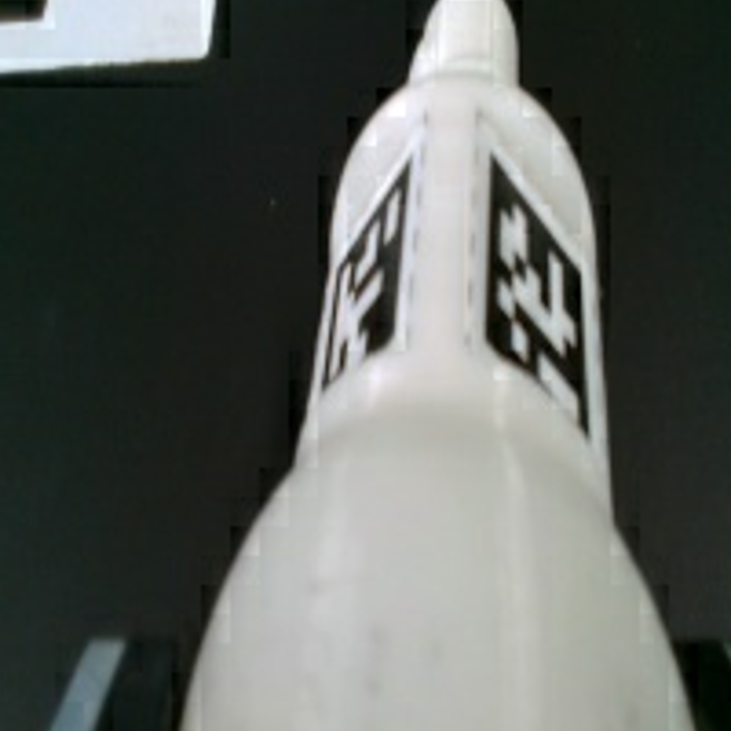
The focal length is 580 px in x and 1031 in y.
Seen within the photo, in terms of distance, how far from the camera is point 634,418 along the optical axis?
4.47 inches

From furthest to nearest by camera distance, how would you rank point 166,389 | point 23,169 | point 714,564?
1. point 23,169
2. point 166,389
3. point 714,564

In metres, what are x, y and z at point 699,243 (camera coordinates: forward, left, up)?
(0.124, -0.072, 0.015)

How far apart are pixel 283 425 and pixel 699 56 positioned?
11.2cm

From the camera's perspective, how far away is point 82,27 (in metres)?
0.165

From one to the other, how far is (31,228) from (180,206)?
0.123 feet

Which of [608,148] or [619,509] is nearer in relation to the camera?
[619,509]

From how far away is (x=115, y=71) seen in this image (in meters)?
0.158

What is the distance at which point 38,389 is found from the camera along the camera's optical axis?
0.131 metres

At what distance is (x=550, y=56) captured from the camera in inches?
5.66

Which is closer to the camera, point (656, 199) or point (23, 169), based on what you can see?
point (656, 199)

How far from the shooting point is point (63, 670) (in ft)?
0.365

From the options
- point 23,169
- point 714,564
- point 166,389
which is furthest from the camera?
point 23,169

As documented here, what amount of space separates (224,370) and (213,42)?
5.9cm

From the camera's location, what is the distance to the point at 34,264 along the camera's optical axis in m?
0.141

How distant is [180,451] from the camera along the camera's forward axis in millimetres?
122

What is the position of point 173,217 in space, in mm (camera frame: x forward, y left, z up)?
(141, 46, 20)

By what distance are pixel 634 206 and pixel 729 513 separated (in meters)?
0.043

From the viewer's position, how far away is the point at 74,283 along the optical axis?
0.453 ft

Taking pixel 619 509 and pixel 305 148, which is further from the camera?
pixel 305 148

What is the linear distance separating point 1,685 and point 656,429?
0.129 meters

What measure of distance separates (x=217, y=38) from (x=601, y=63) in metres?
0.100

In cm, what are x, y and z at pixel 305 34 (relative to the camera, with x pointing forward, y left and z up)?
(15.5, 1.6, 5.0)
